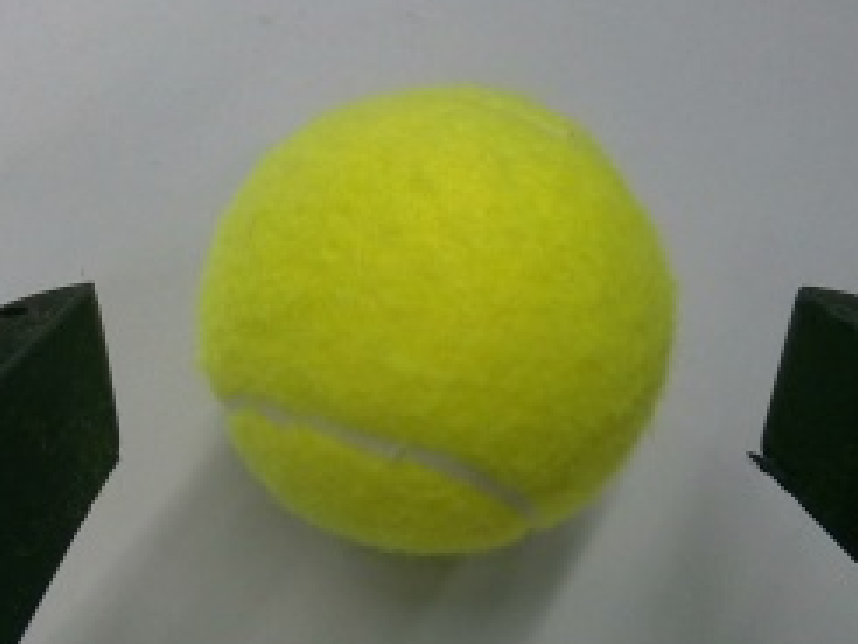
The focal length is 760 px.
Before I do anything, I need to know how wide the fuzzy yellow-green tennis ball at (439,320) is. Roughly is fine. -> ~6 cm.
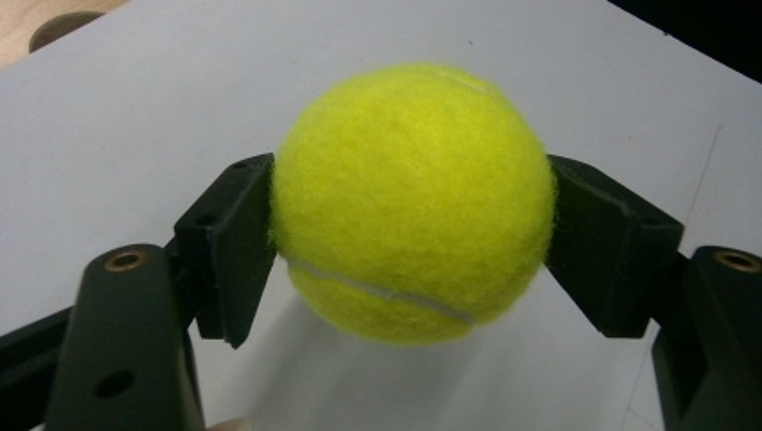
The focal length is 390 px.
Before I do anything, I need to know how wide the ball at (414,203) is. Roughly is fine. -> ~7 cm.
